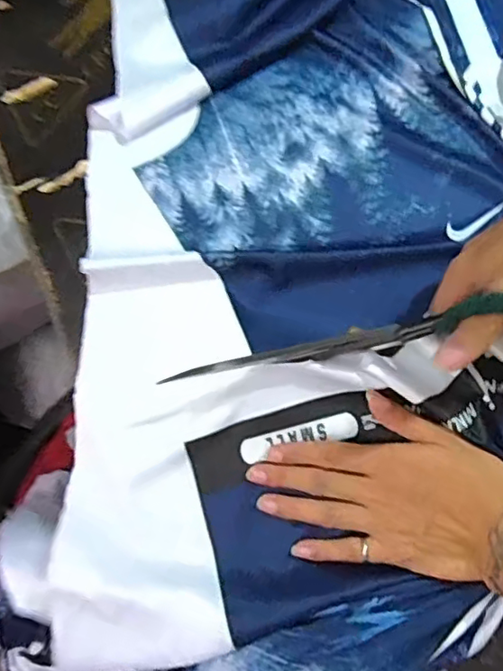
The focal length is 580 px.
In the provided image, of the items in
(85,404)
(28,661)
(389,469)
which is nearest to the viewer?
(389,469)

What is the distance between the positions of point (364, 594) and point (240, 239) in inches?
11.52

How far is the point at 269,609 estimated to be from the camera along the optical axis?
44.8 centimetres

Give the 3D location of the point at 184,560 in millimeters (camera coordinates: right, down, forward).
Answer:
(-50, 165, 457)

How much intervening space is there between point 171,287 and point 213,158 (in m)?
0.125

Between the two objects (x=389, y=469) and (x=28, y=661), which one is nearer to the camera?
(x=389, y=469)

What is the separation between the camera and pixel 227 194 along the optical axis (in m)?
0.504

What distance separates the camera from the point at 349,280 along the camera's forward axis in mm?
479

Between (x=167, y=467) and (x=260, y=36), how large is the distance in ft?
1.286

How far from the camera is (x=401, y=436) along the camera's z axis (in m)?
0.456

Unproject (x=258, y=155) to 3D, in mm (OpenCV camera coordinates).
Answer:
(6, -164, 507)

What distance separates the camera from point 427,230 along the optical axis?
1.584 feet

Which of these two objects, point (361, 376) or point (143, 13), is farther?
point (143, 13)

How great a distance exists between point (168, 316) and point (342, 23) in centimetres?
31.7

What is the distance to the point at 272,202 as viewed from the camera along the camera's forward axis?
50.1 centimetres

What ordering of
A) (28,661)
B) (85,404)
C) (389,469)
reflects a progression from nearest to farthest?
1. (389,469)
2. (85,404)
3. (28,661)

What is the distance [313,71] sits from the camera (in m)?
0.513

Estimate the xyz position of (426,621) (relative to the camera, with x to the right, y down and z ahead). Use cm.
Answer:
(12.7, 20.3, 44.1)

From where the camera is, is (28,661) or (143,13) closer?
(143,13)

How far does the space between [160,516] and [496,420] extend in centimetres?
26.9

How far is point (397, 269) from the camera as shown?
0.476 metres

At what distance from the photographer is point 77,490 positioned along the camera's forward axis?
0.477 m

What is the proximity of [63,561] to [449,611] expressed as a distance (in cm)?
28.6
